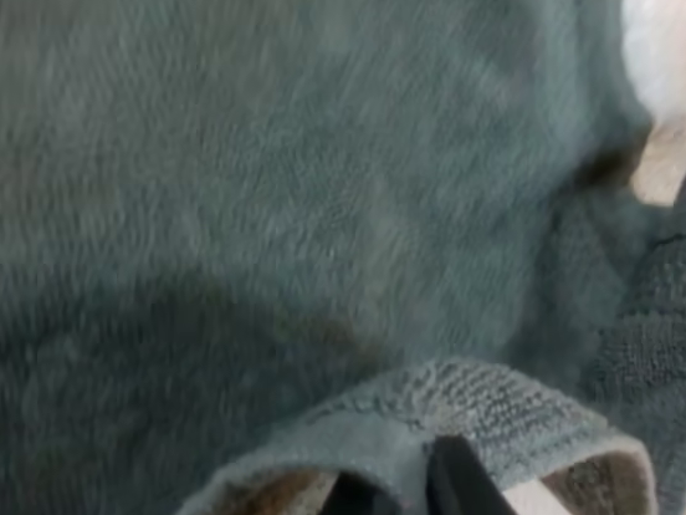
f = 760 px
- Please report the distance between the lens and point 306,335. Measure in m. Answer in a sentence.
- It's roughly 0.123 meters from the lens.
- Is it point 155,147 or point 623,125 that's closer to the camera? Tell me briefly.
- Closer: point 155,147
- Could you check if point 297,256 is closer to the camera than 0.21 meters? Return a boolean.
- true
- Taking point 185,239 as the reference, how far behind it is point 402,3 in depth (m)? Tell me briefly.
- Something like 0.027 meters.
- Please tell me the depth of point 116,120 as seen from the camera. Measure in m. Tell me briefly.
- Maybe 0.095 meters.
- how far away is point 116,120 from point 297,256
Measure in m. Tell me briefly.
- Approximately 0.036 meters.
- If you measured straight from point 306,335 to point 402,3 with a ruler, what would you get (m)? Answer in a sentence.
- They're about 0.059 meters apart.
